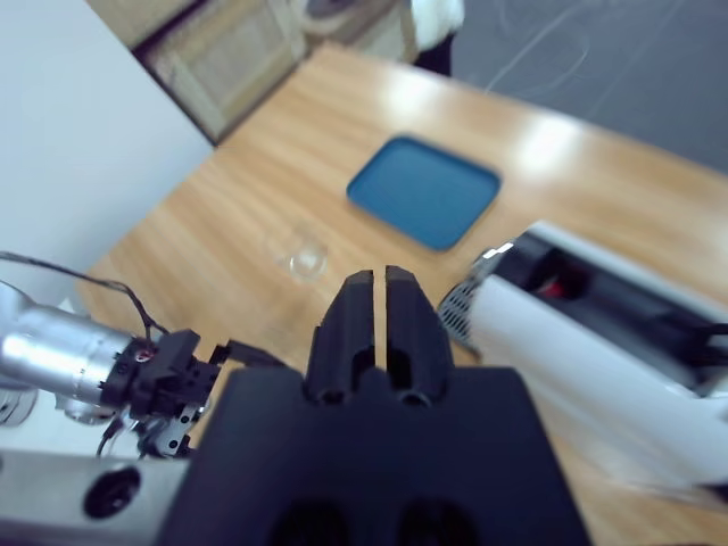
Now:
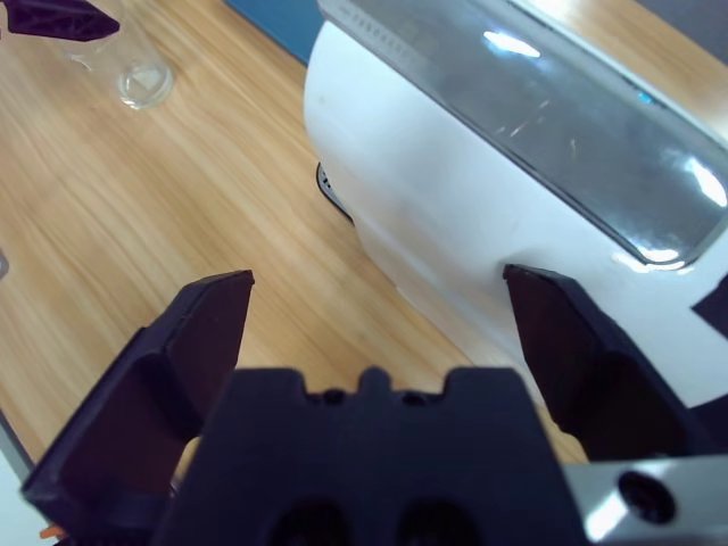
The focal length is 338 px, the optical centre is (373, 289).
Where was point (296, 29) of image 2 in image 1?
[406, 217]
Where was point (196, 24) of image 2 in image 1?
[336, 222]
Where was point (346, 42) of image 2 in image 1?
[504, 286]
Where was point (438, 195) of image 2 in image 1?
[571, 359]
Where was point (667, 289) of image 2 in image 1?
[719, 409]
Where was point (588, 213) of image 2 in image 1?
[665, 371]
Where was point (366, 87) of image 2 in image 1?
[519, 307]
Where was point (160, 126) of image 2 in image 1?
[320, 293]
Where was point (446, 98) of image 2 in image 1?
[568, 314]
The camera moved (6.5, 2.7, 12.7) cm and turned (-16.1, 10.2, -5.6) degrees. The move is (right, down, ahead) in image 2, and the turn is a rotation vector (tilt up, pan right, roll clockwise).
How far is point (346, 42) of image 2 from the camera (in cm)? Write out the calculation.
In image 1: (504, 286)
Lens distortion: small
Without the rotation = (504, 286) rotated by (16.1, -10.2, 5.6) degrees = (446, 201)
Parallax in y = 201 - 42 = 159 px
Pixels from centre = 201 - 289 = -88 px
Depth = (focal length × move down - pixels from centre × move ahead) / parallax = (338 × 2.7 - (-88) × 12.7) / 159 = (912.6 - (-1117.6)) / 159 = 2030.2 / 159 = 12.8 cm
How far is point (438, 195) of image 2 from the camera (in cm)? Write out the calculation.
In image 1: (571, 359)
Lens distortion: small
Without the rotation = (571, 359) rotated by (16.1, -10.2, 5.6) degrees = (491, 275)
Parallax in y = 275 - 195 = 80 px
Pixels from centre = 275 - 289 = -14 px
Depth = (focal length × move down - pixels from centre × move ahead) / parallax = (338 × 2.7 - (-14) × 12.7) / 80 = (912.6 - (-177.8)) / 80 = 1090.4 / 80 = 13.6 cm
